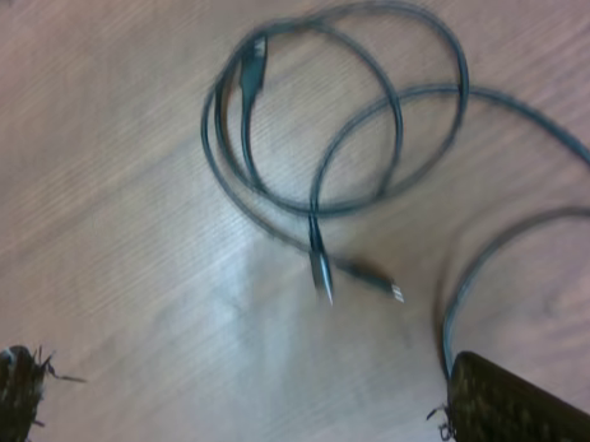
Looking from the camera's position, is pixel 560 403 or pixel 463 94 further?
pixel 463 94

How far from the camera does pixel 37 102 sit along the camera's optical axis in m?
0.274

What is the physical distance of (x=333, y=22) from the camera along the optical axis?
0.867 ft

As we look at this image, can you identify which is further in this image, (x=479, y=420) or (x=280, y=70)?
(x=280, y=70)

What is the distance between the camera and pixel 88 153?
27.2cm

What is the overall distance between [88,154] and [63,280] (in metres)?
0.090

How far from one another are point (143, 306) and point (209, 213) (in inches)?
3.07

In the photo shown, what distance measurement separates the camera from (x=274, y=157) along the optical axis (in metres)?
0.266

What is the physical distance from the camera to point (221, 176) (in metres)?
0.268

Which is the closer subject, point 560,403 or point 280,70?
point 560,403

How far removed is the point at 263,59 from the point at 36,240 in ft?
0.660

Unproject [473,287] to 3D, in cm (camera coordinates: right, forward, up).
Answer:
(10.6, 26.0, -4.0)

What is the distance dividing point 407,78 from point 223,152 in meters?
0.123

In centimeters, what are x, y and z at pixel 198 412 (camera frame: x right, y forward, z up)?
(-6.4, 26.8, -12.7)

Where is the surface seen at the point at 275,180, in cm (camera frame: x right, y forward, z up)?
(-1.3, 26.6, 2.6)

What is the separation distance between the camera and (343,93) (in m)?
0.264

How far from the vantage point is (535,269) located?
0.846 ft

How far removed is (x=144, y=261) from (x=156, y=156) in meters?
0.072

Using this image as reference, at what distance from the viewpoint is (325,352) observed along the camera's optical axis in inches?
10.38

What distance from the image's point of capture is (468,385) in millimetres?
93

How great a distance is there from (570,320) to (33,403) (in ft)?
0.907
